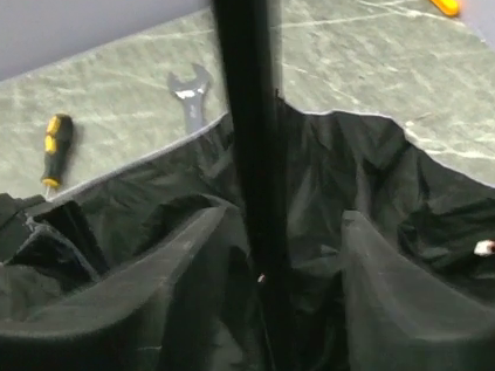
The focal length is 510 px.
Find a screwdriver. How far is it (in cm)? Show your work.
Pixel: (61, 122)
Endpoints: (54, 192), (61, 113)
Apparent size = √((61 - 54)² + (192 - 113)²) = 79 px
Real size ≈ 8.7 cm
Distance from the camera = focal length · real size / apparent size = 510 · 8.7 / 79 = 56.2 cm
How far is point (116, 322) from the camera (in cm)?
6.8
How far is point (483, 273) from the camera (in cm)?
41.6
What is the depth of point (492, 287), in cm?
41.0
